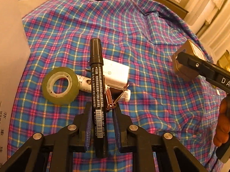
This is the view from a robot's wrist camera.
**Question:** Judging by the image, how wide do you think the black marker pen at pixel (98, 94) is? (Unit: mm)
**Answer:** It measures about 15 millimeters.

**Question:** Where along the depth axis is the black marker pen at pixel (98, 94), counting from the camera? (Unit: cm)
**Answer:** 11.8 centimeters, roughly.

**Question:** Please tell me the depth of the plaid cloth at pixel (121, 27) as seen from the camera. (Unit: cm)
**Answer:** 25.1 centimeters.

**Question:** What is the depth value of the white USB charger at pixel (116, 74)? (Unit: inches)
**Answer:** Maybe 5.9 inches.

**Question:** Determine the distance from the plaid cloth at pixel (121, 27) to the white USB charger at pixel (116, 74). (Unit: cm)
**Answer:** 15.4 centimeters or so.

